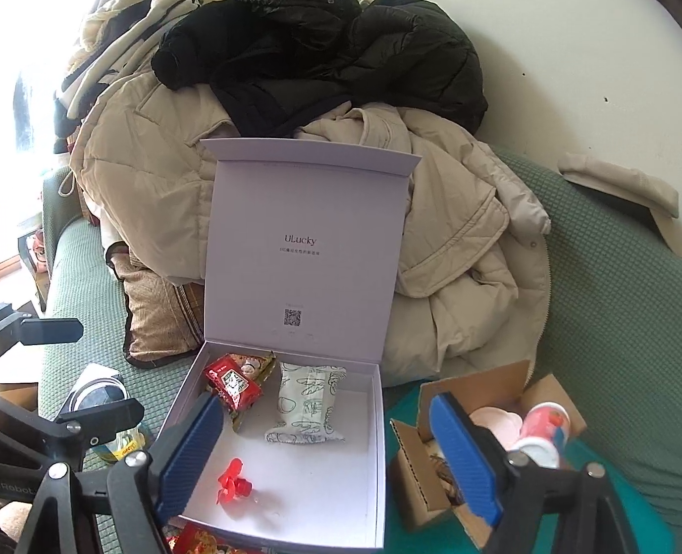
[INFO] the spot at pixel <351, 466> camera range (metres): 0.286
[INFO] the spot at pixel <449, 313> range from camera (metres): 0.367
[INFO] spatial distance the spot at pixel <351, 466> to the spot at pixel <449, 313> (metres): 0.220
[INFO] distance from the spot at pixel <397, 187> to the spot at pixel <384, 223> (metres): 0.044
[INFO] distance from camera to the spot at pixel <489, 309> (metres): 0.354
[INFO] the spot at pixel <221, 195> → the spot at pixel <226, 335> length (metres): 0.170
